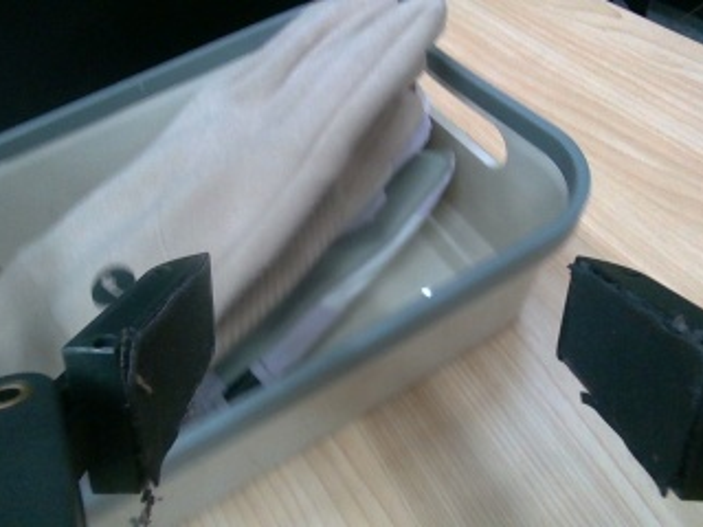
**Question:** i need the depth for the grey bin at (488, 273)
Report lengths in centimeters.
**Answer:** Maybe 15.4 centimeters.

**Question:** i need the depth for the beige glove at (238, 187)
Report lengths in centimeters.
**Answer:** Maybe 19.7 centimeters.

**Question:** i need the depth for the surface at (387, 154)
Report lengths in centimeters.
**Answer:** Maybe 21.1 centimeters.

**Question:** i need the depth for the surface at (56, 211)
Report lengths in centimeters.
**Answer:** Maybe 25.8 centimeters.

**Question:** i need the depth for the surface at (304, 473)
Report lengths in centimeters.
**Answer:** Maybe 20.8 centimeters.

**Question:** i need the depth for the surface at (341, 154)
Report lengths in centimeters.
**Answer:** Maybe 19.4 centimeters.

